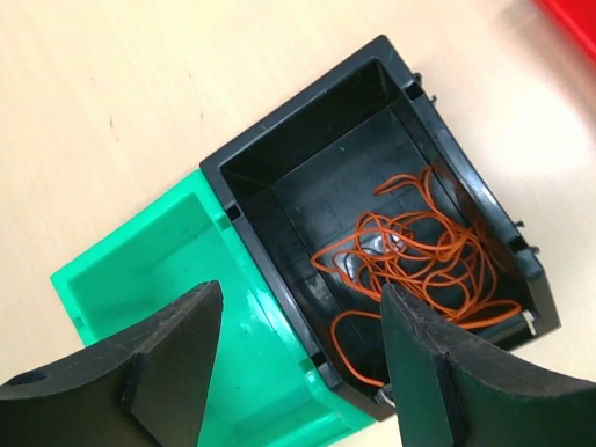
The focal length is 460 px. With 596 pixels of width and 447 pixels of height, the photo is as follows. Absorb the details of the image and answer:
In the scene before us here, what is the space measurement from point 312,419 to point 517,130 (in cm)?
22.0

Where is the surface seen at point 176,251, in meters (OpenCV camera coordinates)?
(-0.091, 0.022, 0.344)

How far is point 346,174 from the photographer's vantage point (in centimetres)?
30.9

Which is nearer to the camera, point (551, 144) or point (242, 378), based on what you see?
point (551, 144)

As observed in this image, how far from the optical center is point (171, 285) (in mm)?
344

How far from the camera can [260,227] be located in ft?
0.849

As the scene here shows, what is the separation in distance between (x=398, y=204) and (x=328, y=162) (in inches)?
2.18

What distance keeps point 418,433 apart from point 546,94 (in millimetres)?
254

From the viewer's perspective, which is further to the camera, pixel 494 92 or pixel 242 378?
pixel 242 378

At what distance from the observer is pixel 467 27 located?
11.37 inches

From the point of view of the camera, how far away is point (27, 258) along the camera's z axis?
1.282 feet

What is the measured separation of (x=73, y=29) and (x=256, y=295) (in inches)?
11.25

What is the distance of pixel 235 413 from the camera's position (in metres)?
0.328

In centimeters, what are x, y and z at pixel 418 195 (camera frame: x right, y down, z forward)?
(7.9, -1.8, 29.4)

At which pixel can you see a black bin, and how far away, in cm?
(291,154), 28.9 cm

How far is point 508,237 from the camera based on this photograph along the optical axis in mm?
208

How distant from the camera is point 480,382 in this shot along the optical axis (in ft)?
0.211

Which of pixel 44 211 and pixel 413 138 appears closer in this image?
pixel 413 138

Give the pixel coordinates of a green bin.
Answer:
(129,287)
